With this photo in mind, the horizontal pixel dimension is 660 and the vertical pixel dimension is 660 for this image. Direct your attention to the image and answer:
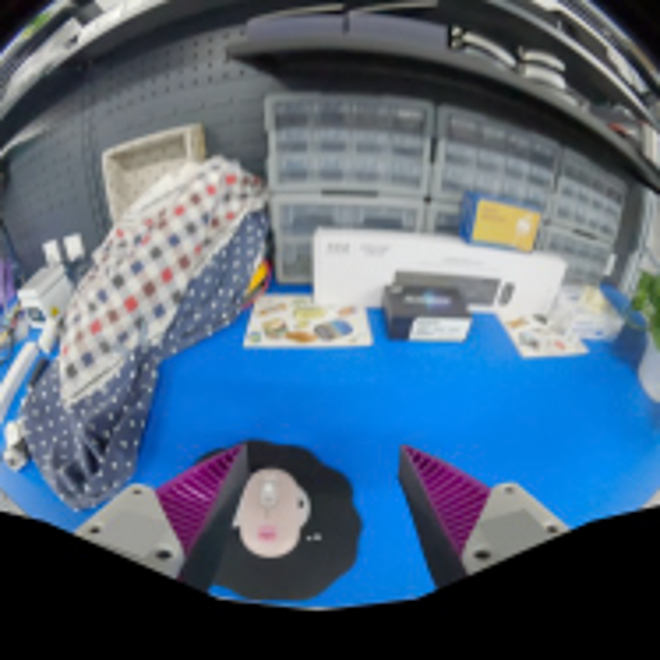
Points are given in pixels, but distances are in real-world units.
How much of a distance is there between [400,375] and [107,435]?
1.424 feet

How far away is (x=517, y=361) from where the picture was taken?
18.81 inches

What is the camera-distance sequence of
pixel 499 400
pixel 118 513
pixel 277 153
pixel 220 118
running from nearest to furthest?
pixel 118 513 → pixel 499 400 → pixel 277 153 → pixel 220 118

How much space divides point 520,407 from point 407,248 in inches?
12.80

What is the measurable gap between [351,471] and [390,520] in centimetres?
7.7

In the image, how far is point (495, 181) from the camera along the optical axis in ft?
1.583

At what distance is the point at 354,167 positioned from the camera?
49.3 cm

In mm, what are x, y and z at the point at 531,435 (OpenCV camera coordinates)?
(294, 152, 357)

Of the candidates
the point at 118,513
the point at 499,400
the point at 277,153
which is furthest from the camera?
the point at 277,153

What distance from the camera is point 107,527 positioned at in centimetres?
6.1

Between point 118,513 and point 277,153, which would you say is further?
point 277,153

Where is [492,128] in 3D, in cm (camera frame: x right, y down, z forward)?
(29.9, -36.3, 40.8)

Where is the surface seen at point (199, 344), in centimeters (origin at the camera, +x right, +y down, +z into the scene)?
(-22.6, 2.4, 50.3)

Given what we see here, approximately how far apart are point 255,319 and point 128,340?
23.4cm

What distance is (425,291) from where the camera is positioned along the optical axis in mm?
541

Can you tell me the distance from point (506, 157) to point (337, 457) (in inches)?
23.19

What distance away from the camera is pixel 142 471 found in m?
0.309

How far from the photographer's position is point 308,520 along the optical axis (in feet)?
0.923

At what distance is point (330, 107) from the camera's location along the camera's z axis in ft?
1.367

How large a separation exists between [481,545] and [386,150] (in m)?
0.553

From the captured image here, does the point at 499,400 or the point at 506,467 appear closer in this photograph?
the point at 506,467

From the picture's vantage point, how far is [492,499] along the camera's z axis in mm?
89

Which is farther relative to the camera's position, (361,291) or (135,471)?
(361,291)
